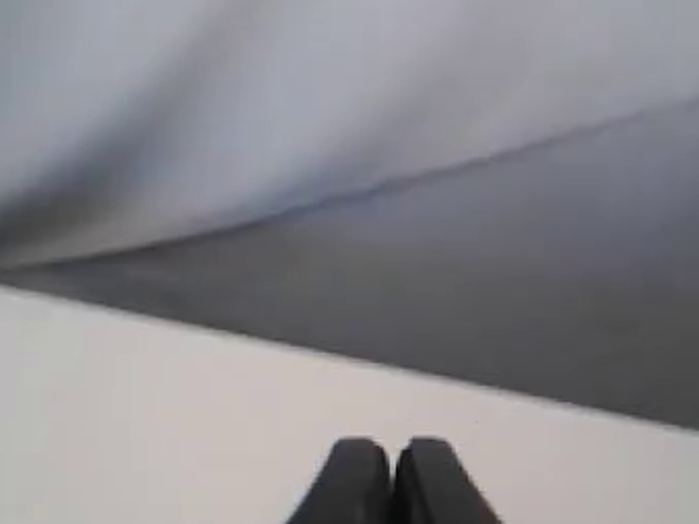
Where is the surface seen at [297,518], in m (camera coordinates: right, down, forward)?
(-0.005, 0.024, 0.095)

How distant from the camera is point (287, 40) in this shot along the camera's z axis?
1.004 metres

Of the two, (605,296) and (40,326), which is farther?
(605,296)

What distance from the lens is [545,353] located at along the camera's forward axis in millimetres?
1115

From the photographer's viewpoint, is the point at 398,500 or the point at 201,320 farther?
the point at 201,320

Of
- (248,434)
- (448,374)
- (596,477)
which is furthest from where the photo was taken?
(448,374)

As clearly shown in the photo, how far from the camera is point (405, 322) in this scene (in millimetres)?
1166

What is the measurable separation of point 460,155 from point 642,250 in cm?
20.2

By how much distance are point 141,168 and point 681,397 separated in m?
0.647

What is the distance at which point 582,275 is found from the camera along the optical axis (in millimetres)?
1040

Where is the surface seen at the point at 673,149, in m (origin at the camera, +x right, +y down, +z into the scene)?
(0.298, -0.103, 0.931)

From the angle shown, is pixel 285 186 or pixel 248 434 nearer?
pixel 248 434

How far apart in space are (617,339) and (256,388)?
0.460m

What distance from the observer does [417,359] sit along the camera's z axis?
47.01 inches

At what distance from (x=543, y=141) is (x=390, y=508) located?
2.957 ft

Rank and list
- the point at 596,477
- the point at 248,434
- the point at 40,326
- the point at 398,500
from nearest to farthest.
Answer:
the point at 398,500
the point at 596,477
the point at 248,434
the point at 40,326

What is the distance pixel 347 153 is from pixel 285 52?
11.9 cm

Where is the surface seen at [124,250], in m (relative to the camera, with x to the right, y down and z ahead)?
(-0.275, -0.014, 1.256)

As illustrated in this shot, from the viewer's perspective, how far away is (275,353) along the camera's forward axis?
812 mm

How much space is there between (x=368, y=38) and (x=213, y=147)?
0.234 metres

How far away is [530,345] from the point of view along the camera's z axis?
1117 millimetres

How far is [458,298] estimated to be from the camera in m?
1.116

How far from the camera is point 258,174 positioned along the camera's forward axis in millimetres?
1104
